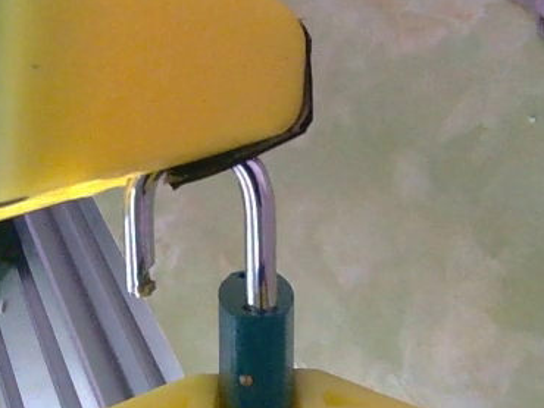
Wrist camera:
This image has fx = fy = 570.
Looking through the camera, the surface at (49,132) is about 5.5 centimeters away.
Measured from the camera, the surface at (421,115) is 19.4 centimeters away.
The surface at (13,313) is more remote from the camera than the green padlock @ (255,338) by 19.6 centimeters.
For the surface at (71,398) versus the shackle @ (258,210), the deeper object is the surface at (71,398).
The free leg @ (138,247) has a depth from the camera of 8.5 centimeters.
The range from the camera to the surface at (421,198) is 18.6 centimeters.
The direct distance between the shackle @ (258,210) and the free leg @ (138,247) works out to 2.0 centimeters.
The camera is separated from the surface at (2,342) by 27.4 centimeters.
